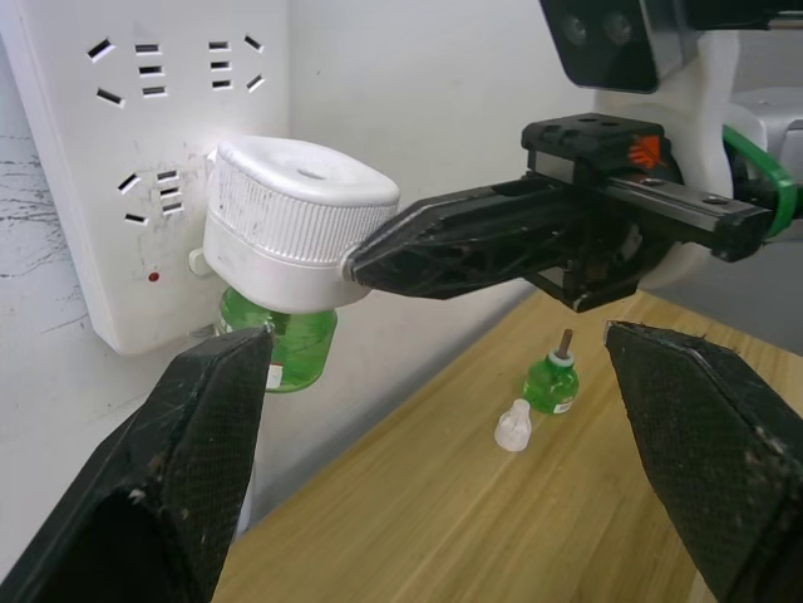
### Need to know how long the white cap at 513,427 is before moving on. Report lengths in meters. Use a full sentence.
Measured end to end, the white cap at 513,427 is approximately 0.037 meters.

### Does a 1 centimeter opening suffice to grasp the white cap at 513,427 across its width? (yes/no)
no

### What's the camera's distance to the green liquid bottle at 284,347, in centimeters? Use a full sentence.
From the lens, the green liquid bottle at 284,347 is about 16.9 centimeters away.

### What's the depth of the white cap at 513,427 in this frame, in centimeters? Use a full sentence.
The range from the camera to the white cap at 513,427 is 37.4 centimeters.

